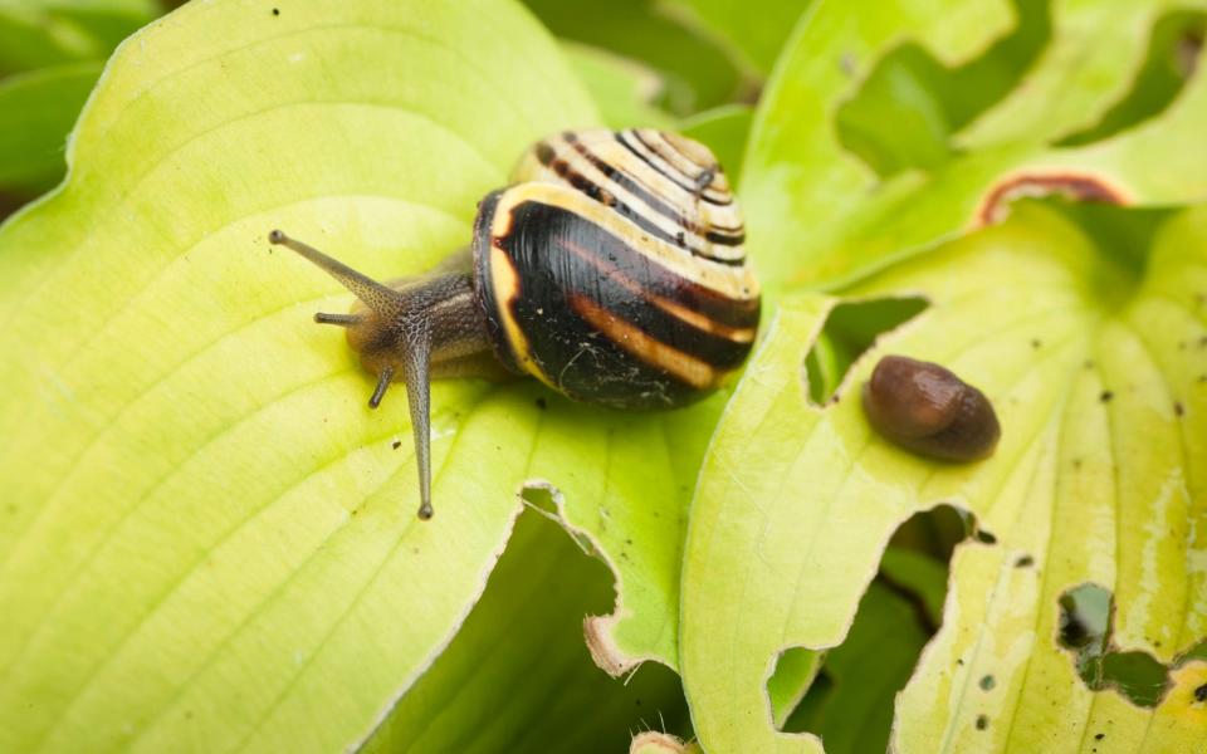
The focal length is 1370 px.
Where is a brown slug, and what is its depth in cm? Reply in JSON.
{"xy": [929, 410], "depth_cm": 10.4}
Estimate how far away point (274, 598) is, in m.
0.09
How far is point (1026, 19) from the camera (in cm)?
14.3
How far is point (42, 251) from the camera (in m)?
0.09
